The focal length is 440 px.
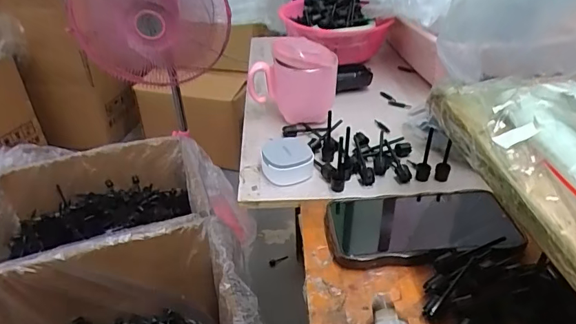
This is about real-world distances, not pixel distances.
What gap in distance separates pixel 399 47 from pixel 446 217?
0.30 meters

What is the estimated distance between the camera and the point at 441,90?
13.31 inches

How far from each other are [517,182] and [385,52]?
0.50 m

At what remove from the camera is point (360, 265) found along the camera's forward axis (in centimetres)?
36.7

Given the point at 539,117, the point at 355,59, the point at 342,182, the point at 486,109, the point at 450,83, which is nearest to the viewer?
the point at 539,117

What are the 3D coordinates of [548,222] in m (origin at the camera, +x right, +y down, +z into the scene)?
(0.129, 0.030, 0.216)

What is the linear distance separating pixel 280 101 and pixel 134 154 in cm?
56.8

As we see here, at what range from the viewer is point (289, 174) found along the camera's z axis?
0.46m

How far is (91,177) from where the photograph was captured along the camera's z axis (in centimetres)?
103.3

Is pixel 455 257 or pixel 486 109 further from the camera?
pixel 455 257

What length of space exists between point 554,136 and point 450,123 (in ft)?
0.24

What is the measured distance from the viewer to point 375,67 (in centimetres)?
69.6

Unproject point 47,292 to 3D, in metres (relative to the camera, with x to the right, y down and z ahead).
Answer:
(-0.427, 0.232, 0.775)

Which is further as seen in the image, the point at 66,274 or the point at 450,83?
the point at 66,274

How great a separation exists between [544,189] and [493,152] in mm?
41

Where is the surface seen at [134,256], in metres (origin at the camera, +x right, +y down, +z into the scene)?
(-0.278, 0.170, 0.789)

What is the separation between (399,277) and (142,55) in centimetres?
83.9

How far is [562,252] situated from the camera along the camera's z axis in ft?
0.68

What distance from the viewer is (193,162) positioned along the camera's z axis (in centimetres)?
97.9

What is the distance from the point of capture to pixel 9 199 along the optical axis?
1000 mm

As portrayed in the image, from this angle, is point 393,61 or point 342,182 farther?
point 393,61

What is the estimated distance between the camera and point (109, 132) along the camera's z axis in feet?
6.20

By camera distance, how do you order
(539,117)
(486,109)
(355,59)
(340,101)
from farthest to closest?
(355,59) → (340,101) → (486,109) → (539,117)
